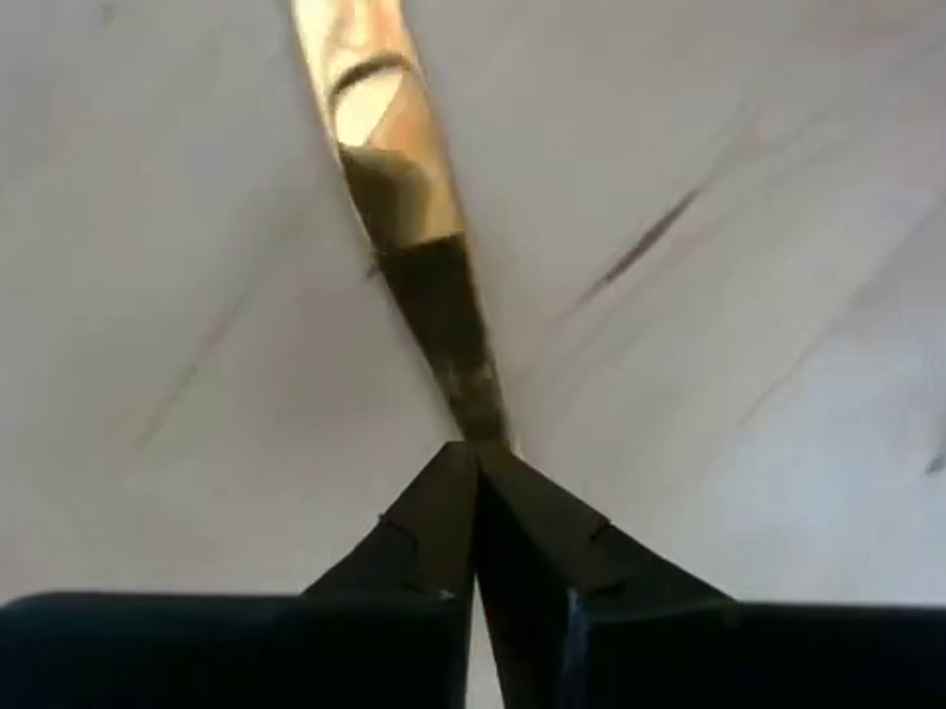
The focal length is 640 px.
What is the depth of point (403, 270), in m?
0.118
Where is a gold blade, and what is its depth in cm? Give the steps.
Location: (367, 75)
Opposite edges: (365, 231), (458, 204)
Apparent span = sqrt((458 - 365)**2 + (231 - 204)**2) = 97 px
Physical span ~ 1.8 cm
Depth = focal length * physical span / apparent span = 640 * 1.8 / 97 = 11.9 cm
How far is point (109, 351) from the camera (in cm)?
11.5
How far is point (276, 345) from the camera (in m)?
0.119
